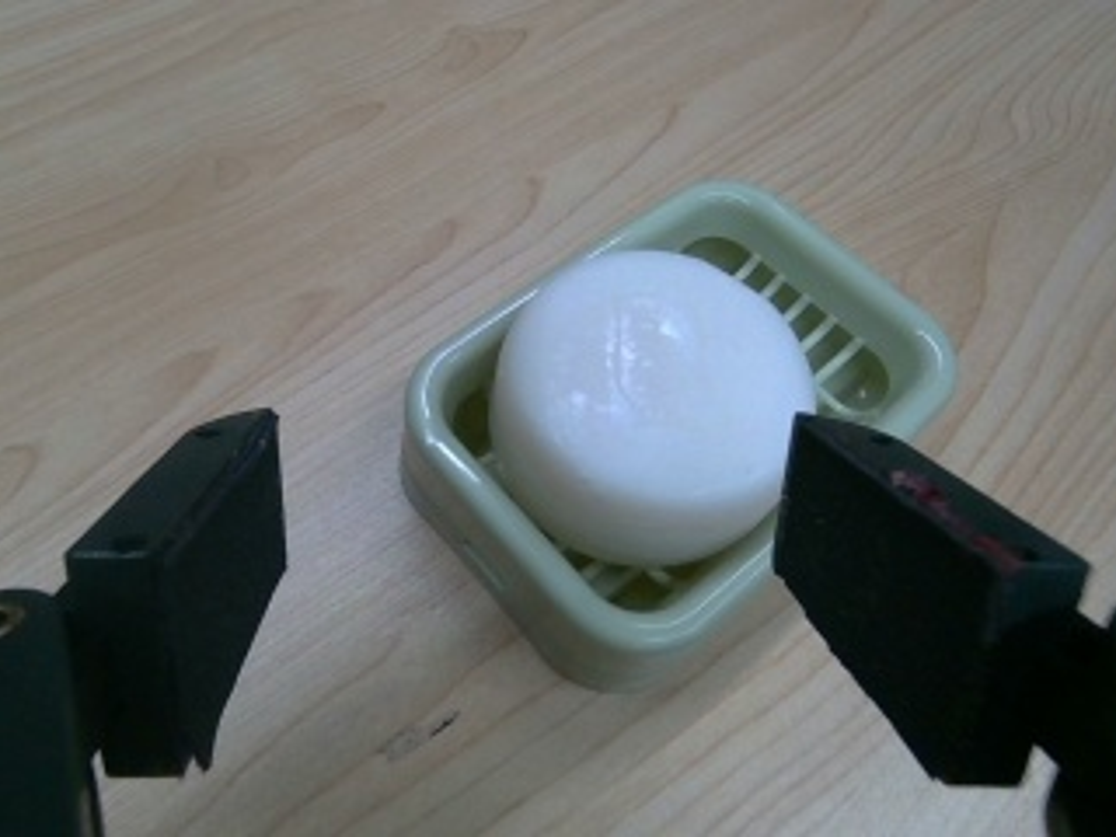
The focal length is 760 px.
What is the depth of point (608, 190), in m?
0.245
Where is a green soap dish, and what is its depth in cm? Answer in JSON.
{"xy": [884, 322], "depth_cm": 19.0}
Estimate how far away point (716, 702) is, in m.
0.170
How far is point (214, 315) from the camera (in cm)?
21.4
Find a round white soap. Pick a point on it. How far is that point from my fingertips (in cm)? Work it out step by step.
Where the fingertips would meet: pixel (521, 469), depth ≈ 11.4 cm
Round white soap: pixel (650, 399), depth ≈ 14.7 cm
Forward = object depth − fingertip depth = 14.7 − 11.4 = 3.3 cm
Right of the fingertips ≈ 2.8 cm
Down from the fingertips ≈ -1.1 cm
Straight-line distance = √(forward² + right² + down²) = √(3.3² + 2.8² + (-1.1)²) = 4.5 cm
